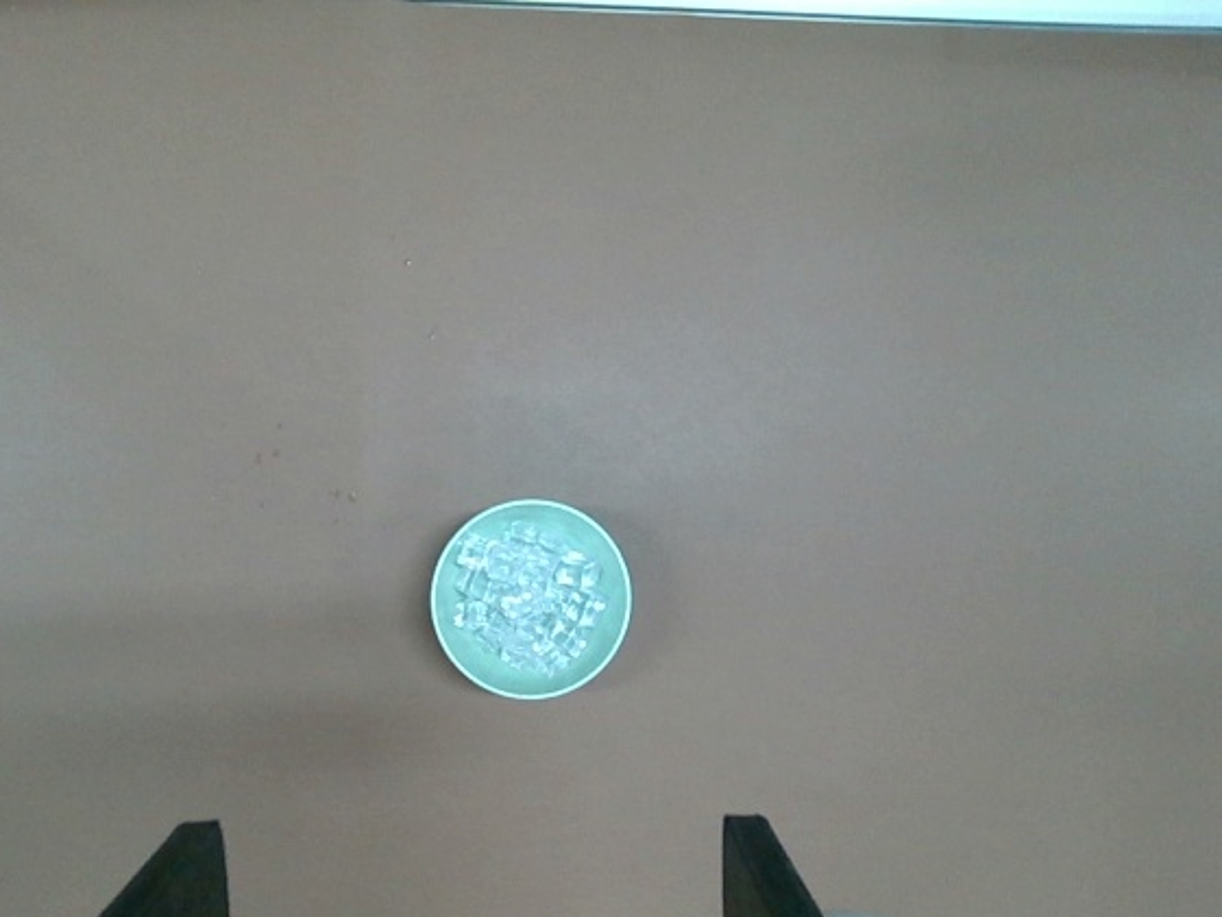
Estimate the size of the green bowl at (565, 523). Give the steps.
True size: about 13.5 cm
Edges: (461, 670), (601, 530)
Apparent size = sqrt((601 - 461)^2 + (670 - 530)^2) = 198 px
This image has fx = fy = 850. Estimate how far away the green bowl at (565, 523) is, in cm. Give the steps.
Depth = focal length * true size / apparent size = 850 * 13.5 / 198 = 58.0 cm
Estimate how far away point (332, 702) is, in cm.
61.1
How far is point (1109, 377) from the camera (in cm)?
63.2
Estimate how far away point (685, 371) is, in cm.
61.6
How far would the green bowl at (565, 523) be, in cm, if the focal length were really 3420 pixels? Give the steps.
Depth = focal length * true size / apparent size = 3420 * 13.5 / 198 = 233.2 cm
